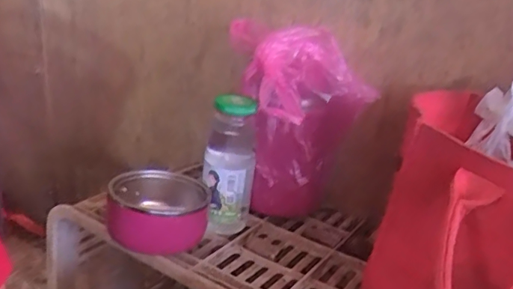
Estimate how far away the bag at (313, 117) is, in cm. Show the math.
Edge pixels: (300, 26), (300, 215)
Actual span ≈ 24.1 cm
Span in the image = 215 − 26 = 189 px
Focal length ≈ 500 px
Distance from the camera = focal length × actual span / span in the image = 500 × 24.1 / 189 = 63.8 cm
